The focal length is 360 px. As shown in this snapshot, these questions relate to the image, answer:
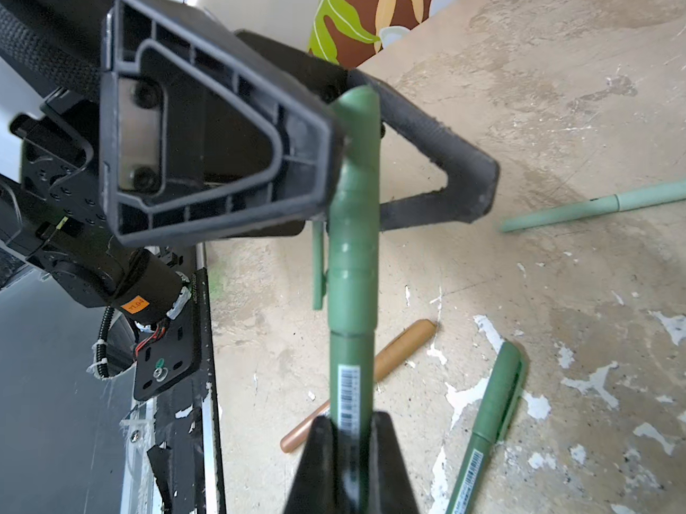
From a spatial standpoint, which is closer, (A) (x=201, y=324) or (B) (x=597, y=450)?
(B) (x=597, y=450)

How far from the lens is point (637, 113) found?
30.4 cm

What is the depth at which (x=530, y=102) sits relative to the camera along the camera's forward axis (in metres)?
0.36

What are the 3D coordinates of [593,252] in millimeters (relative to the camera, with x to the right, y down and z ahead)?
(178, -4, 256)

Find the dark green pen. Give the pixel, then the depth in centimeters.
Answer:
(352, 369), 8.8 centimeters

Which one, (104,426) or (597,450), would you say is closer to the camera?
(597,450)

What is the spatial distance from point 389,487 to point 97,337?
49.5cm

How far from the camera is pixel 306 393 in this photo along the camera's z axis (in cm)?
29.1

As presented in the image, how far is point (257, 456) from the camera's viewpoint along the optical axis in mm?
280

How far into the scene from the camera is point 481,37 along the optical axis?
474 mm

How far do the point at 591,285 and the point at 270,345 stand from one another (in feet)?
0.84

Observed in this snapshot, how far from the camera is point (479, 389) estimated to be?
0.24 metres

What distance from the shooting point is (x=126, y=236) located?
101 millimetres

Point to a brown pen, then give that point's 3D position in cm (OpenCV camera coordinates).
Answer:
(402, 342), at (4.4, 5.8, 26.8)

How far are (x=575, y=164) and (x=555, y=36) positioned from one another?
0.21m

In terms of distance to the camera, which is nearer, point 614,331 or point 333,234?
point 333,234

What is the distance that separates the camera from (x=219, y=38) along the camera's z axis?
83mm

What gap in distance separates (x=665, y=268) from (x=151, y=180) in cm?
29.4

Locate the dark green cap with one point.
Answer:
[354,182]

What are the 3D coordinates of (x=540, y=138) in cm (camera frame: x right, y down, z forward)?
(18.6, -10.6, 33.3)

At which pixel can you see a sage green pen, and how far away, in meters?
(606, 205), 0.260 meters
